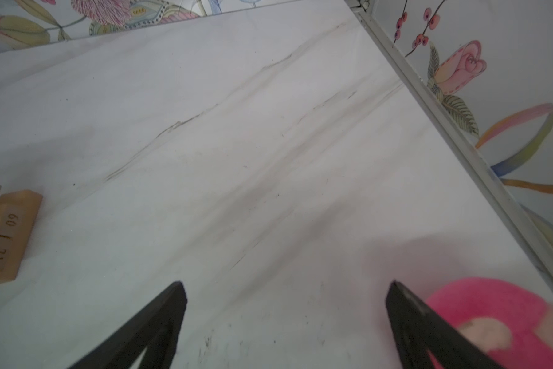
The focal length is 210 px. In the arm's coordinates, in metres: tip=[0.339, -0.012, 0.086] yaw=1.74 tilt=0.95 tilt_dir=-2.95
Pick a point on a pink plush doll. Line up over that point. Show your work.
Pink plush doll: at (494, 315)
Where the gripper would land: (285, 291)
Error right in the image: about 0.102 m
Error up in the image: about -0.010 m
Image right, in the arm's axes = (cos(yaw), sin(yaw)) = (cos(1.74), sin(1.74)) = (-0.168, 0.986)
Image up, in the arm's axes = (-sin(yaw), cos(yaw)) = (-0.986, -0.168)
Move = error right * image right + error up * image up = 0.102 * (-0.168, 0.986) + (-0.010) * (-0.986, -0.168) = (-0.007, 0.102) m
New position = tip + move = (0.339, -0.012) + (-0.007, 0.102) = (0.332, 0.090) m
Distance to move = sqrt((-0.007)^2 + 0.102^2) = 0.102 m
Lined up already (within 0.02 m)? 0.102 >= 0.02, so no
